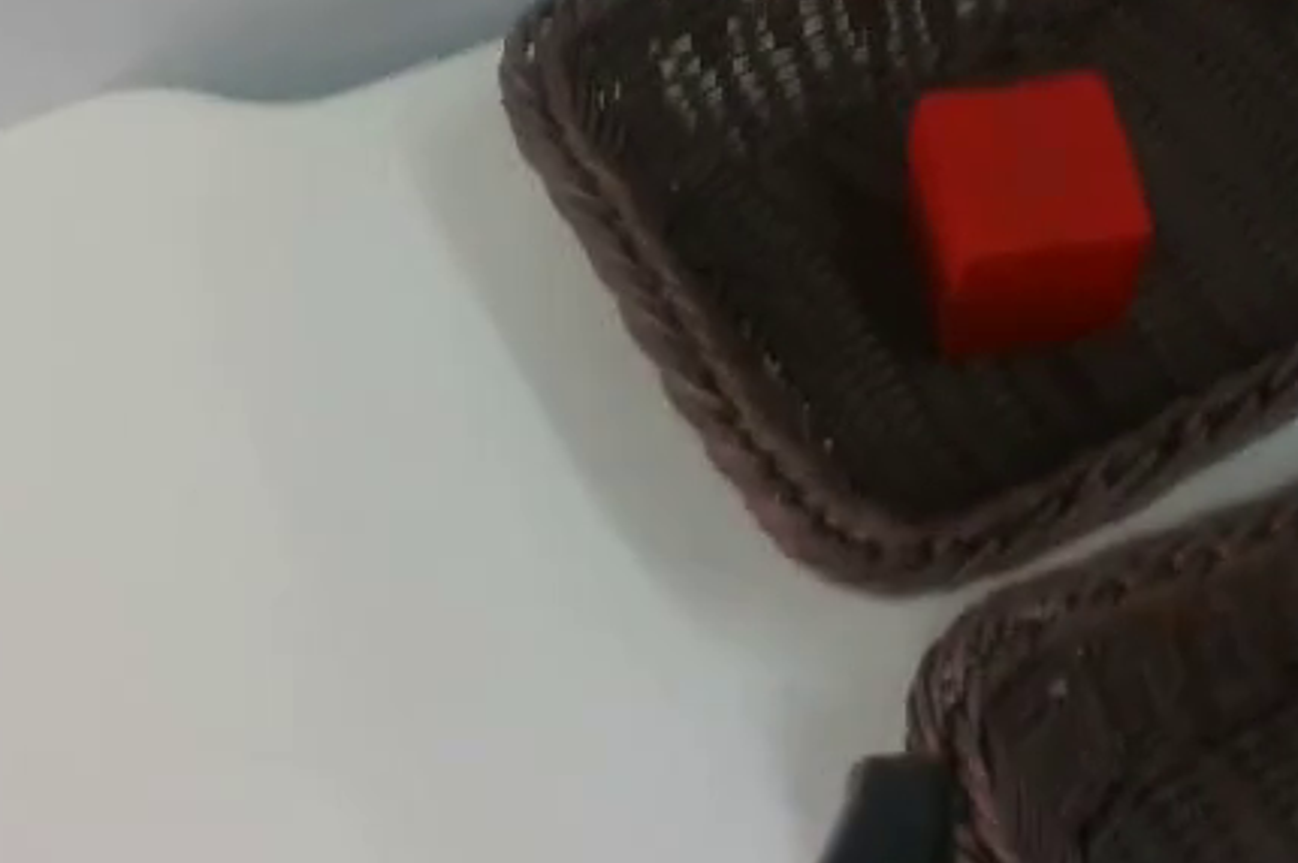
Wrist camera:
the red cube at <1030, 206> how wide Roughly 0.054 m.
